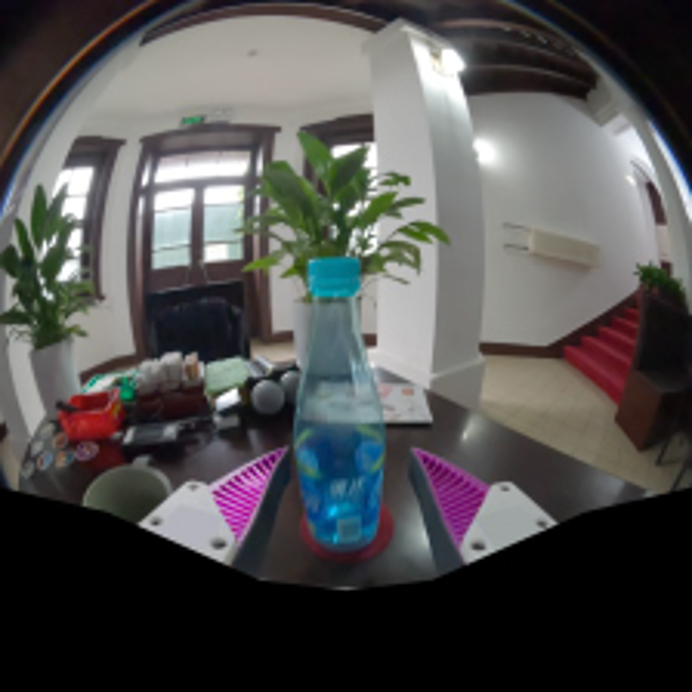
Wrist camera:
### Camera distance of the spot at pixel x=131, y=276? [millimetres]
about 2335 millimetres

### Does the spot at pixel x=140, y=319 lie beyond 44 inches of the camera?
yes

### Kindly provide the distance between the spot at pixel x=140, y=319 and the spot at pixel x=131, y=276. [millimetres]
about 551 millimetres

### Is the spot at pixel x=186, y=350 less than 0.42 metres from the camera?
no

